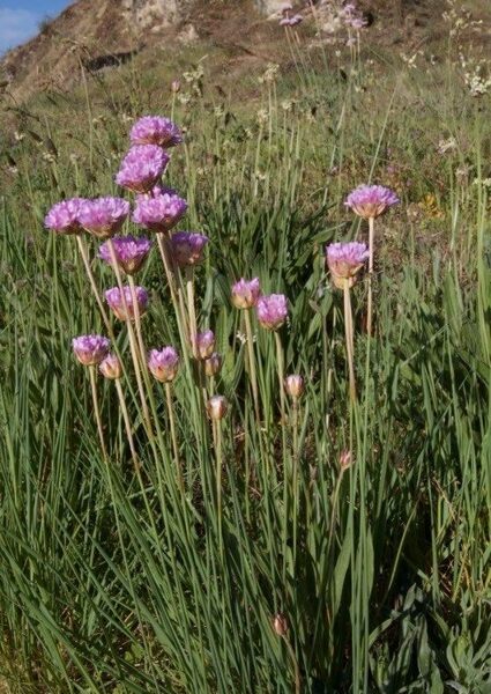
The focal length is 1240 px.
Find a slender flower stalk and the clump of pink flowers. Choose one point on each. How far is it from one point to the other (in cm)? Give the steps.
Slender flower stalk: pixel (132, 338), depth ≈ 52.7 cm
Clump of pink flowers: pixel (160, 212), depth ≈ 50.5 cm
Offset in the image plane ≈ 5.3 cm
Depth offset = 52.7 − 50.5 = 2.2 cm
Straight-line distance = √(offset in the image plane² + depth offset²) = √(5.3² + 2.2²) = 5.7 cm
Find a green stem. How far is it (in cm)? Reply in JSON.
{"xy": [97, 410], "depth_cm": 57.9}
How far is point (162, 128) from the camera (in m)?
0.588
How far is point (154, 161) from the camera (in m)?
0.536
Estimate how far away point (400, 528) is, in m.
0.640
